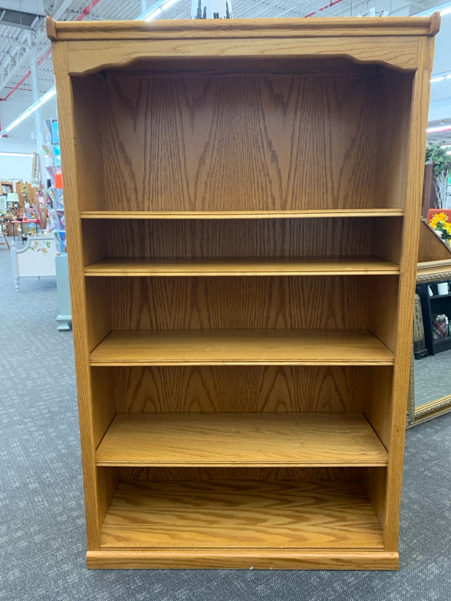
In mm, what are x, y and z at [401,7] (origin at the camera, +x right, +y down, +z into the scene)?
(2581, -4286, 6340)

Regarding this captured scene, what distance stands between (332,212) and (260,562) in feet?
4.10

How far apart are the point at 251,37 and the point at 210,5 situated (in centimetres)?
39

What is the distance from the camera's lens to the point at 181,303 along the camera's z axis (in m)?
1.79

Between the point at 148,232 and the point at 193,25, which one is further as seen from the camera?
the point at 148,232

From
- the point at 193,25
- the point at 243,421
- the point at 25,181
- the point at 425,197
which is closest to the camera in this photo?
the point at 193,25

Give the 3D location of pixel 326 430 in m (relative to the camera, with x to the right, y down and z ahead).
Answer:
(0.40, 0.52, 1.74)

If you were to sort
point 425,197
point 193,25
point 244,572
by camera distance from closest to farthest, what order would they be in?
point 193,25
point 244,572
point 425,197

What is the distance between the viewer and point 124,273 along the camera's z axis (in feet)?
4.56

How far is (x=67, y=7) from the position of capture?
744 centimetres

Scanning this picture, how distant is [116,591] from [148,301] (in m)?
1.04

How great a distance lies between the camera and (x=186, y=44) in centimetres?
125

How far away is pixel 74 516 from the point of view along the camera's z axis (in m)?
1.82

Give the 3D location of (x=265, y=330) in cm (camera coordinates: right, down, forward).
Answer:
(17, 13, 179)

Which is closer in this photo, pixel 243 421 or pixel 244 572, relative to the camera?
pixel 244 572

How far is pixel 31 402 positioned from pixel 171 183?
6.36 feet

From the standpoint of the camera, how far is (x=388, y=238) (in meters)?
1.56

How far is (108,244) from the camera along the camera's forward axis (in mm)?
1761

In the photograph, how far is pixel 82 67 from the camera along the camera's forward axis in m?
1.28

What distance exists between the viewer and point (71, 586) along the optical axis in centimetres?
148

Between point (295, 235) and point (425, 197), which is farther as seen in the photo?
point (425, 197)

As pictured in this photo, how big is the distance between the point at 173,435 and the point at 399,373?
879mm

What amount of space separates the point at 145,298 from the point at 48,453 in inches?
44.0
